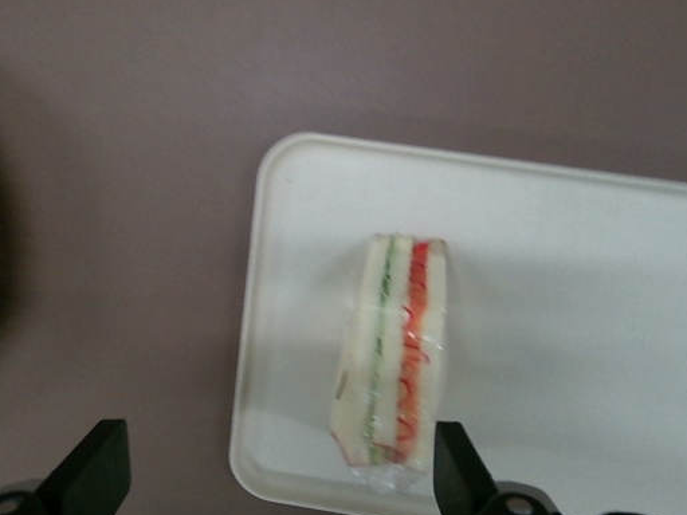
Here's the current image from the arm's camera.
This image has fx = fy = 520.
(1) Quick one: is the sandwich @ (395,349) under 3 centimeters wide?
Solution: No
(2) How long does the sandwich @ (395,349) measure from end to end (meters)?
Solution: 0.150 meters
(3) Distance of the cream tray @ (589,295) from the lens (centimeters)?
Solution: 34.1 centimeters
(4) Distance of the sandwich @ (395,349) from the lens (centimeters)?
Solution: 29.7 centimeters
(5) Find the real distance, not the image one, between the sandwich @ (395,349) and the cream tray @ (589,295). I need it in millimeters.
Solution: 144 millimeters
